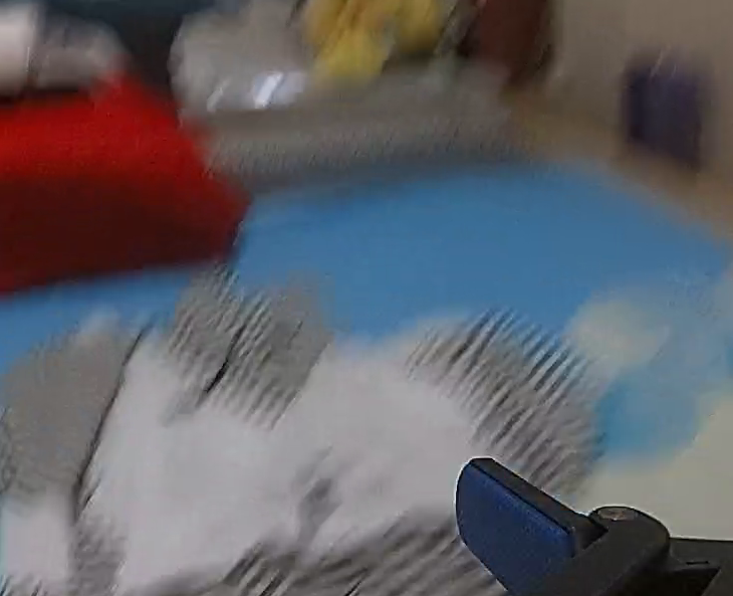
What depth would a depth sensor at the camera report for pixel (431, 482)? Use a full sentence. The depth of pixel (431, 482) is 73.0 centimeters.
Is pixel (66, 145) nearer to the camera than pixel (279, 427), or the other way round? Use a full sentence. Comparing pixel (279, 427) with pixel (66, 145), the nearer to the camera is pixel (279, 427).
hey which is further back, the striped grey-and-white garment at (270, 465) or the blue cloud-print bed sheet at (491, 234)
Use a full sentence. Looking at the striped grey-and-white garment at (270, 465) and the blue cloud-print bed sheet at (491, 234), the one further back is the blue cloud-print bed sheet.
